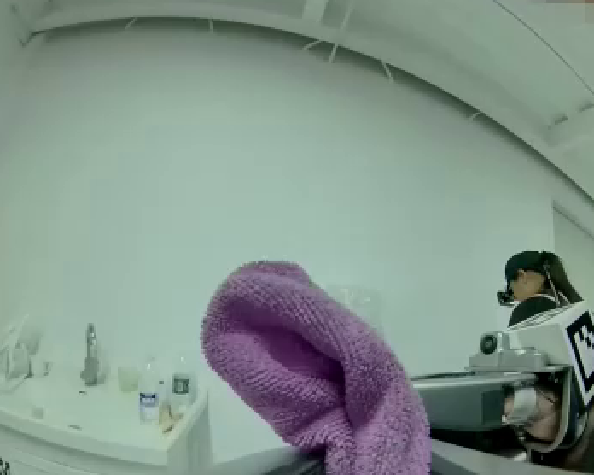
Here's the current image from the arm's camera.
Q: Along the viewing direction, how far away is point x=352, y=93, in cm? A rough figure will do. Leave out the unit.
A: 151
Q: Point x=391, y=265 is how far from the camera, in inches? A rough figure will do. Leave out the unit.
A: 49
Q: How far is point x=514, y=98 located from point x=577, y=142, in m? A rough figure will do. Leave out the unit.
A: 0.60
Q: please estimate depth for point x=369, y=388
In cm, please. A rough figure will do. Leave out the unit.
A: 7
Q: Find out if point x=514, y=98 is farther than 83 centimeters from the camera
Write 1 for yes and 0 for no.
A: 1
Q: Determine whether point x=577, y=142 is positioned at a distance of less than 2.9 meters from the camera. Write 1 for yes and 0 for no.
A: 1
